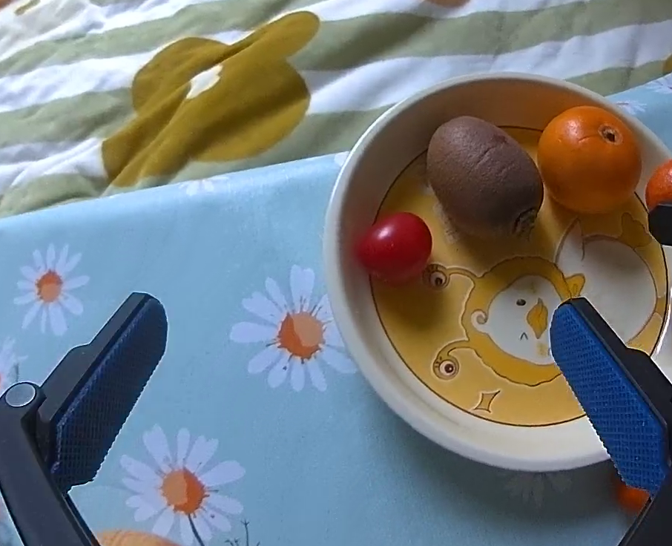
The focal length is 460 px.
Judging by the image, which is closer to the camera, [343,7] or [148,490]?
[148,490]

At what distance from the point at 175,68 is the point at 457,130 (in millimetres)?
446

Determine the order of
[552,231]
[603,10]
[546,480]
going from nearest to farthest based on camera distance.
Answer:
[546,480] < [552,231] < [603,10]

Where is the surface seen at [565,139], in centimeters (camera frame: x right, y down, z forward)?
(10.9, -5.9, 19.1)

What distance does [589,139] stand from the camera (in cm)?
18.4

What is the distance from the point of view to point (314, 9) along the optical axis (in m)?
0.510

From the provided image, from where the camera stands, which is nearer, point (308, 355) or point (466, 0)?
point (308, 355)

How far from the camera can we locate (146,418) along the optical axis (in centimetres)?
19.9

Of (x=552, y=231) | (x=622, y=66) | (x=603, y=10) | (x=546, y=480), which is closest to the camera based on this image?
(x=546, y=480)

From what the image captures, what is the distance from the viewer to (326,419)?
198mm

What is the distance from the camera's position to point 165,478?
7.44 inches

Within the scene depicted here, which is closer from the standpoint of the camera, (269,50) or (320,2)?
(269,50)

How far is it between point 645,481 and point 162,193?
0.249 metres

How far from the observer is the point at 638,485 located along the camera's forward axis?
6.7 cm

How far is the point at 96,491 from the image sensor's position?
18.5cm

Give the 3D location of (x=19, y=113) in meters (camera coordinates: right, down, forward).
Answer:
(-0.455, -0.194, 0.506)

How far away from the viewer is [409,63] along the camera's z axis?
49.3 cm

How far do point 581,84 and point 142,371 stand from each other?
1.851ft

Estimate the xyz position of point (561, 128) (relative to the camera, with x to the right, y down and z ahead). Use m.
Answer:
(0.110, -0.066, 0.194)

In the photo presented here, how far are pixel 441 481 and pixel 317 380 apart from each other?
0.073m

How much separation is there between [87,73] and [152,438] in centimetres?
53.5

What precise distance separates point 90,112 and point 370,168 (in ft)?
1.527

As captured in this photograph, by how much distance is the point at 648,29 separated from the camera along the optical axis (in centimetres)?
48.1
